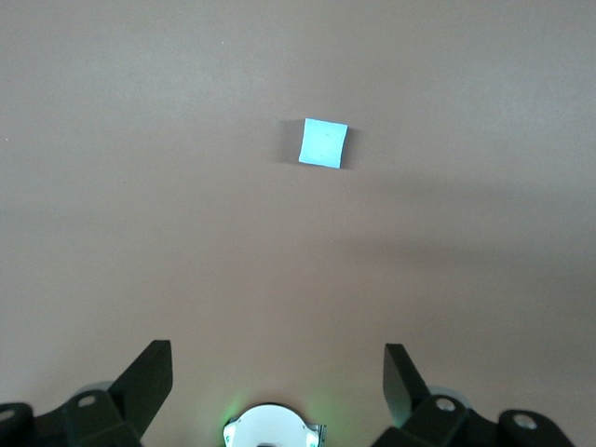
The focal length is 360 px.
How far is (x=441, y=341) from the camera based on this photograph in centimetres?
65.5

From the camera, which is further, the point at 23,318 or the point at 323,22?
the point at 23,318

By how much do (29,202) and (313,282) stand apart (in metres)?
0.51

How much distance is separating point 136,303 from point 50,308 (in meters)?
0.17

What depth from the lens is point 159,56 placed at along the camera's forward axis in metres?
0.54

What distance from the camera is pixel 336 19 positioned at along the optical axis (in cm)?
51.9

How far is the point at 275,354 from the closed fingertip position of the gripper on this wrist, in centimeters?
54.1

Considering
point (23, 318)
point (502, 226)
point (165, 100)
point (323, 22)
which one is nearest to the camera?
point (323, 22)

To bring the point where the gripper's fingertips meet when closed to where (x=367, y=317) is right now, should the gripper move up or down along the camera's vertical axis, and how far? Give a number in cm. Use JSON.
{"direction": "down", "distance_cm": 9.8}

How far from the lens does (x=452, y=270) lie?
0.62 metres

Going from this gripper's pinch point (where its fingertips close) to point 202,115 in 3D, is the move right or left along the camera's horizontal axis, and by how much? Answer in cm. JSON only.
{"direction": "left", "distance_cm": 14.3}

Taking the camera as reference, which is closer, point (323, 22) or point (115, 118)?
point (323, 22)

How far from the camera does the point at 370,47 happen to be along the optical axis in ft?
1.73

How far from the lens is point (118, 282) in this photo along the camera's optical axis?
0.65m

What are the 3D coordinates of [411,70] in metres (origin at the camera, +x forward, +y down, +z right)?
(0.534, -0.234, 0.164)

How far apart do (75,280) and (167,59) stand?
16.52 inches

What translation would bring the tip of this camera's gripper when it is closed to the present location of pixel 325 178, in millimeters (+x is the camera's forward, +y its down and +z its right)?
(418, -141, 50)

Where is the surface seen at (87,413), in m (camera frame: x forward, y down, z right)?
(0.100, 0.052, -0.060)

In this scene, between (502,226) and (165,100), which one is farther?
(502,226)

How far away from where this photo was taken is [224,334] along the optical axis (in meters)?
0.67

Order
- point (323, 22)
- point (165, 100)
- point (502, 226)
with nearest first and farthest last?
point (323, 22) → point (165, 100) → point (502, 226)

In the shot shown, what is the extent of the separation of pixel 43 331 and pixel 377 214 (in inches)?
25.88

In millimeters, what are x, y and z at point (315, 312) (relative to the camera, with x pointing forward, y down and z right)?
(648, 152, 26)

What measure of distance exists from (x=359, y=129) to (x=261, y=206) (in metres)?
0.20

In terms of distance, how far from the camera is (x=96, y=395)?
0.11 m

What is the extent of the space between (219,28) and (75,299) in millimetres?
532

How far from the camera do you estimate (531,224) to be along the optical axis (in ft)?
1.94
